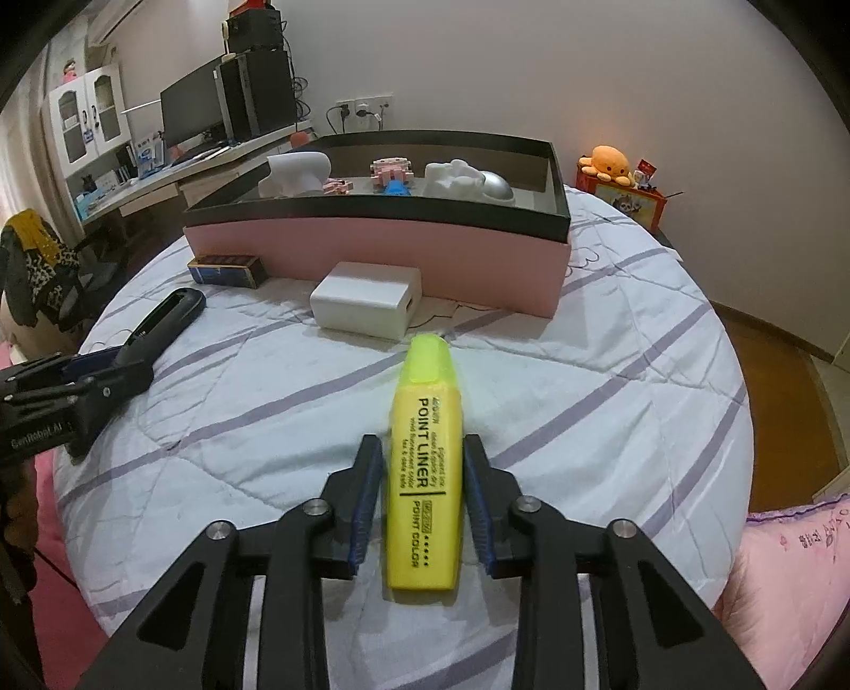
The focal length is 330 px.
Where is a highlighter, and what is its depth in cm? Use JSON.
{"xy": [426, 460], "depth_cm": 10.1}
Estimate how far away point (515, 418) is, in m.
0.128
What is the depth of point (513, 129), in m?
0.979
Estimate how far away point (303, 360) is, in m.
0.157
